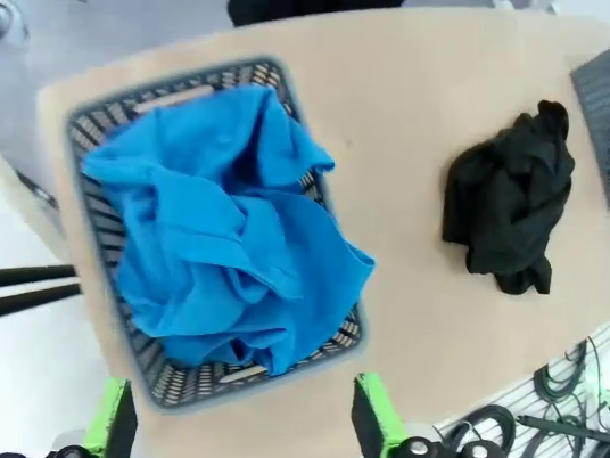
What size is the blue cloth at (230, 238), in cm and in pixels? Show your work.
True size: about 26.9 cm
Opposite edges: (177, 106), (284, 371)
Size in pixels = sqrt((284 - 177)^2 + (371 - 106)^2) = 286 px
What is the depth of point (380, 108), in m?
0.507
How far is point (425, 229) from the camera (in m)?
0.521
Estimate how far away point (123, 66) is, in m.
0.462
